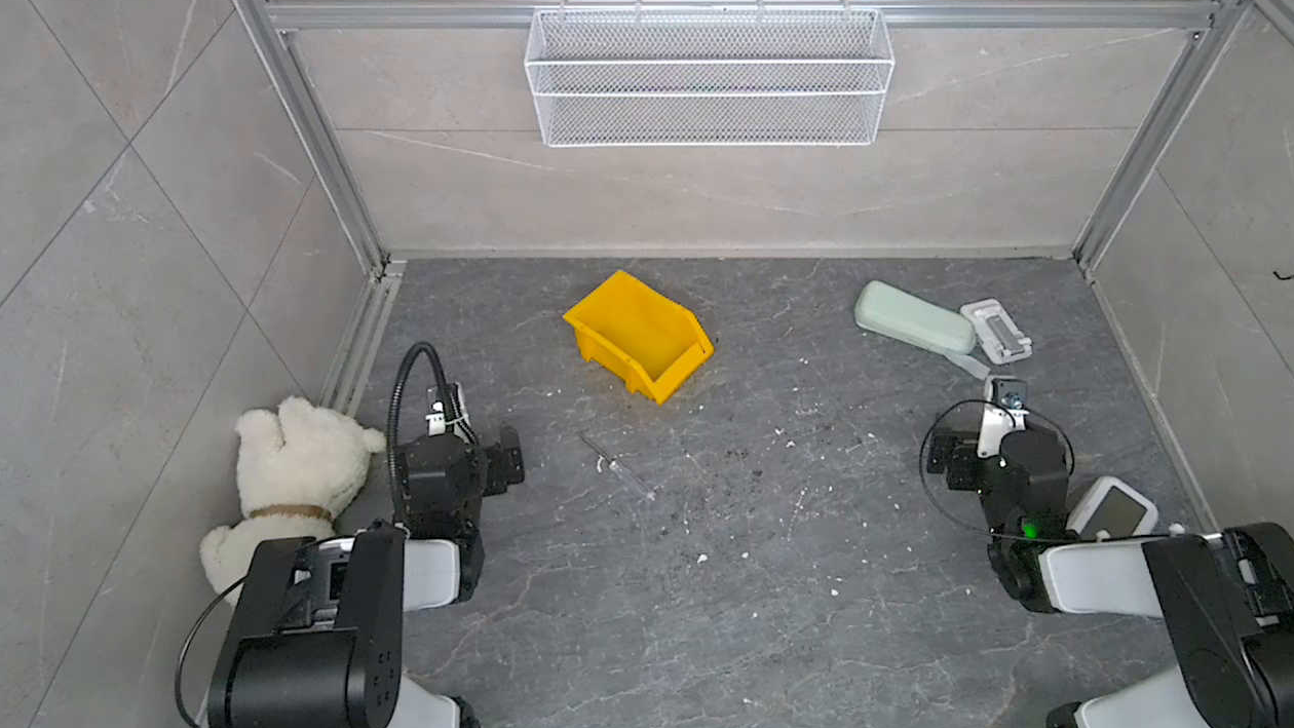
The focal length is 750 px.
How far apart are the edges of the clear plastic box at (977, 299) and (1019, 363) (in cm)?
11.2
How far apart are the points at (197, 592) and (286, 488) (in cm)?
13.4
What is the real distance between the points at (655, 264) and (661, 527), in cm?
45.2
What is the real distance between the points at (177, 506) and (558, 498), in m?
0.42
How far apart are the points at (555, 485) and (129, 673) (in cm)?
46.8
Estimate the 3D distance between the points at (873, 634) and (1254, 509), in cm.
50.6
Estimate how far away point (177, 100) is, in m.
0.80
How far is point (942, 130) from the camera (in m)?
1.09
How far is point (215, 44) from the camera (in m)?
0.88
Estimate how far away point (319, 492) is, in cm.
88.6
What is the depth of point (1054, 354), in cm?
110.9
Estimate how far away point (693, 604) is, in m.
0.88
